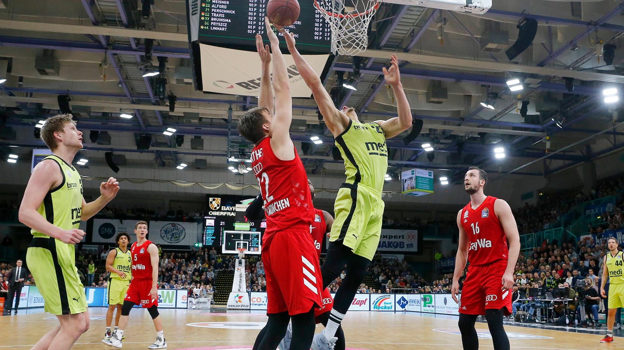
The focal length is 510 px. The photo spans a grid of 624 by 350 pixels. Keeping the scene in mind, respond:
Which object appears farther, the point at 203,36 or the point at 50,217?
the point at 203,36

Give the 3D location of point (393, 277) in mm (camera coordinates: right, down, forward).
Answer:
(5566, 7009, 34505)

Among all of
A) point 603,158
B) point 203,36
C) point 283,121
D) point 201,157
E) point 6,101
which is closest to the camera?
point 283,121

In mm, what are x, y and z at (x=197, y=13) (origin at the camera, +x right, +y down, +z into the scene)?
(-1841, -2598, 8334)

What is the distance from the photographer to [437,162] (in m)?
31.3

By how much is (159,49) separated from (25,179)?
2231 cm

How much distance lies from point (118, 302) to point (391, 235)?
30741 mm

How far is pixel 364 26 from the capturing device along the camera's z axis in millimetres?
6609

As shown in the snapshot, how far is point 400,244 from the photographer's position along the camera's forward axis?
38.1 metres

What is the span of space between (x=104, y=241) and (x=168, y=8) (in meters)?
24.7

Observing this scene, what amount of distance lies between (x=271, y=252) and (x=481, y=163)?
2884 centimetres

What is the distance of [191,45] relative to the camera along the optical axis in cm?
885

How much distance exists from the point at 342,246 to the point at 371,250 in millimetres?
253

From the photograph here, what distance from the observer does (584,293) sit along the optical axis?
1518cm

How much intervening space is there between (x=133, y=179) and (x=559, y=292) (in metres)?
27.0

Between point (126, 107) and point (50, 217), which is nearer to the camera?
point (50, 217)

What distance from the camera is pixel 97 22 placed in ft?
47.7

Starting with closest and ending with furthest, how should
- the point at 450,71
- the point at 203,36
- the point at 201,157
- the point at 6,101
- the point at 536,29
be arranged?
the point at 203,36 < the point at 536,29 < the point at 450,71 < the point at 6,101 < the point at 201,157

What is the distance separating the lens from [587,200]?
27.7 meters

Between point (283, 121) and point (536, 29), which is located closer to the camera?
point (283, 121)

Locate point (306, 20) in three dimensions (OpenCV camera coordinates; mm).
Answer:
(-82, -2555, 8527)

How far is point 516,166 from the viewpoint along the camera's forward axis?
32.3m

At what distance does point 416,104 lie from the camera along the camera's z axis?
20051 millimetres
